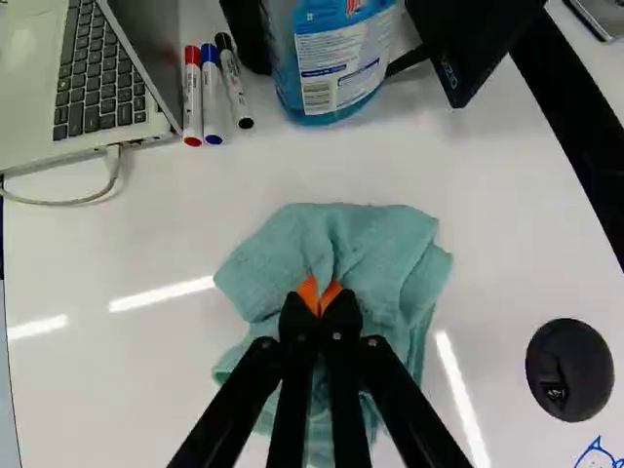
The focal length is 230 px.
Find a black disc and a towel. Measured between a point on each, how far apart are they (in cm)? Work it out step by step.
Black disc: at (569, 369), depth ≈ 20.5 cm
Towel: at (385, 245), depth ≈ 20.2 cm
Difference in the image plane ≈ 20.5 cm
Depth difference = 20.5 − 20.2 = 0.3 cm
Total distance = √(difference in the image plane² + depth difference²) = √(20.5² + 0.3²) = 20.5 cm
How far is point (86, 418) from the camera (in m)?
0.196
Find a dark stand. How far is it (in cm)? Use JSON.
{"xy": [464, 43], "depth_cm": 18.0}
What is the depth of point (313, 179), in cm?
24.2
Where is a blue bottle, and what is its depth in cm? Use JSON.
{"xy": [331, 67], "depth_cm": 18.6}
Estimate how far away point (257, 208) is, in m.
0.235
